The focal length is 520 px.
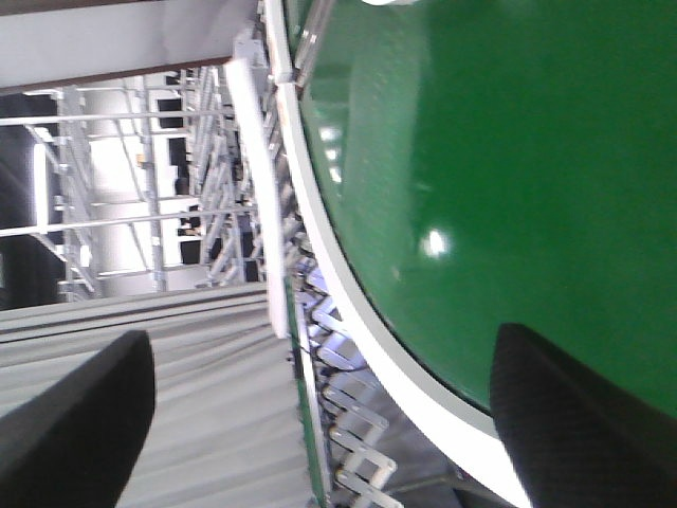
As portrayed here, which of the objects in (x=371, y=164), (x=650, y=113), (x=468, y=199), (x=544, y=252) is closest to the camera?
(x=650, y=113)

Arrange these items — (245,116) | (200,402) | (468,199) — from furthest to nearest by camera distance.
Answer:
(200,402) → (245,116) → (468,199)

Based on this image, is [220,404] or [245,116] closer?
[245,116]

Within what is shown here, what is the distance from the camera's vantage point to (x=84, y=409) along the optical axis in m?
0.084

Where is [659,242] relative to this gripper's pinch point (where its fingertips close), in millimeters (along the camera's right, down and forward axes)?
(229, -23, 237)

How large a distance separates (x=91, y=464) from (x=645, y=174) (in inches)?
15.28

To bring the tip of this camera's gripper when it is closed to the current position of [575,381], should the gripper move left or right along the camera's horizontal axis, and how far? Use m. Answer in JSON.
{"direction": "right", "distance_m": 0.043}

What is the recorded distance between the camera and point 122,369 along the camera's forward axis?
97 millimetres

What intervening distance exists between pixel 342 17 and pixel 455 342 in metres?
0.604

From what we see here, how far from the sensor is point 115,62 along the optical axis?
79.31 inches

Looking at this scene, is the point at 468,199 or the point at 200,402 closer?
the point at 468,199

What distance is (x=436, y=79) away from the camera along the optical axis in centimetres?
62.7

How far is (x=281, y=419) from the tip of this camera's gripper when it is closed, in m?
2.386

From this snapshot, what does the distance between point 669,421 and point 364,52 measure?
82.4 cm

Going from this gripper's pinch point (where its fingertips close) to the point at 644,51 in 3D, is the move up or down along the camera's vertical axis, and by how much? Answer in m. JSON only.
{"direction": "up", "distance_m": 0.153}

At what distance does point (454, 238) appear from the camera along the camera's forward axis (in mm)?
627

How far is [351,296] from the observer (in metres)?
0.960

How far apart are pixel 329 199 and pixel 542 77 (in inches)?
27.52

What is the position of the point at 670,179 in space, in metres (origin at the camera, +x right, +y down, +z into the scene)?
(0.229, -0.035, 0.346)

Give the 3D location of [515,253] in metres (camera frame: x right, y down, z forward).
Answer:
(0.189, 0.021, 0.514)

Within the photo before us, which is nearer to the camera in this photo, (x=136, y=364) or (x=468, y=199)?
(x=136, y=364)

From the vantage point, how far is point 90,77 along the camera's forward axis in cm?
198.4

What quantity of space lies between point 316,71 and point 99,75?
1231 millimetres

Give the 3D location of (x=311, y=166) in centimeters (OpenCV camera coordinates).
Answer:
(-2.9, -15.5, 122.4)

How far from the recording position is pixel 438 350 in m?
0.701

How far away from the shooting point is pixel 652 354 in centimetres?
37.3

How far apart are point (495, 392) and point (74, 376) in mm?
88
